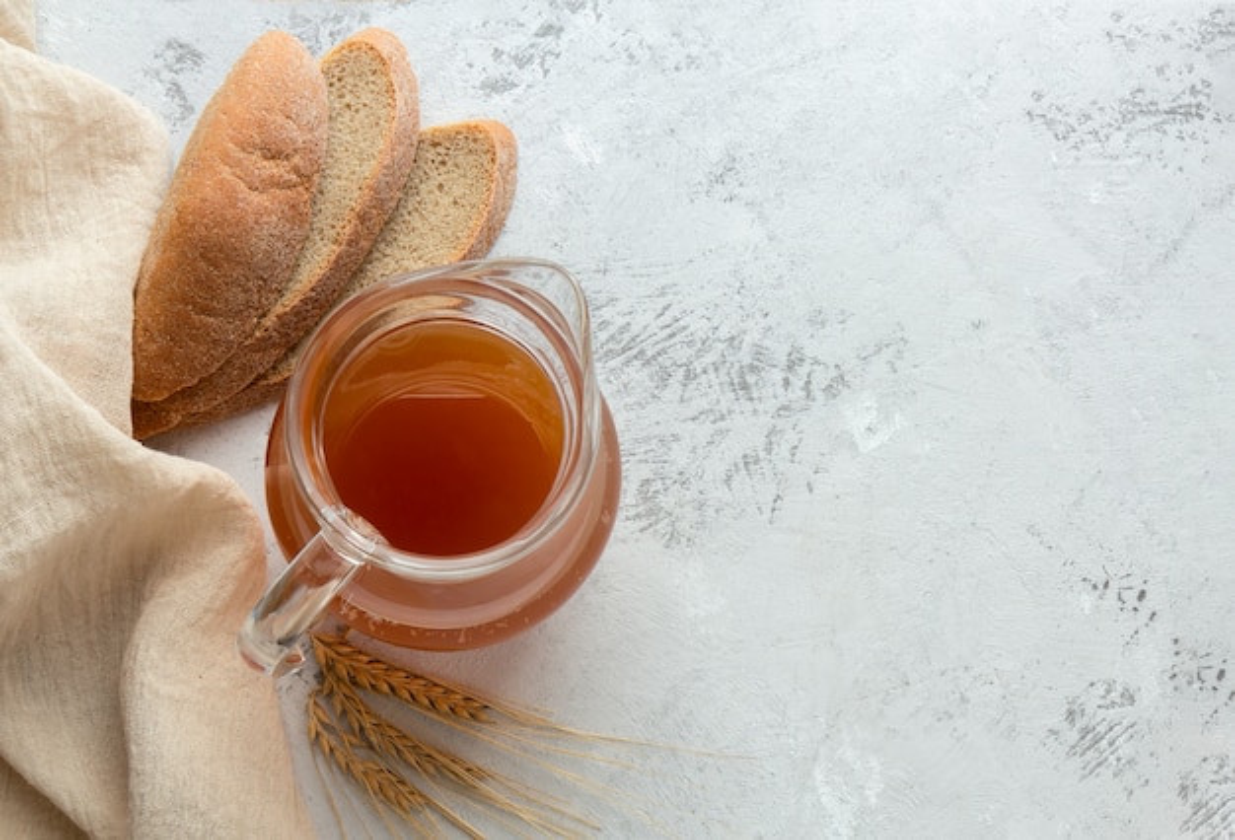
How much jaw opening does the pitcher handle require? Tell me briefly.
Answer:
The width of the pitcher handle is 2.0 centimeters.
How much jaw opening does the glass rim require? Tell me briefly.
Answer:
The width of the glass rim is 11.1 centimeters.
How much jaw opening does the wheat ear @ (393, 681) require? Tell me briefly.
Answer:
The width of the wheat ear @ (393, 681) is 1.1 centimeters.
How big is the wheat ear @ (393, 681) along its longest side? Tell me briefly.
Answer:
The actual length of the wheat ear @ (393, 681) is close to 7.5 centimeters.
